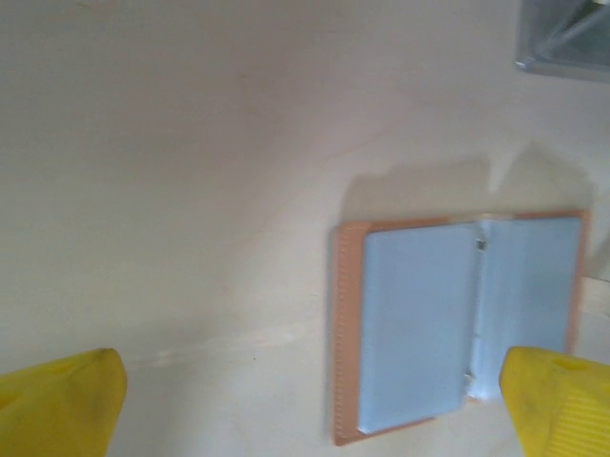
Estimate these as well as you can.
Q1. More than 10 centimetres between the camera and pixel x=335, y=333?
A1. yes

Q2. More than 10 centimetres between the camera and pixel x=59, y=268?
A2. yes

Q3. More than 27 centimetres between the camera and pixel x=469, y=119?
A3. no

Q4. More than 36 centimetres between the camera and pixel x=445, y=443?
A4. no

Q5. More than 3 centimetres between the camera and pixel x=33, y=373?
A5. yes

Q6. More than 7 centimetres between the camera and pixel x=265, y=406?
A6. yes

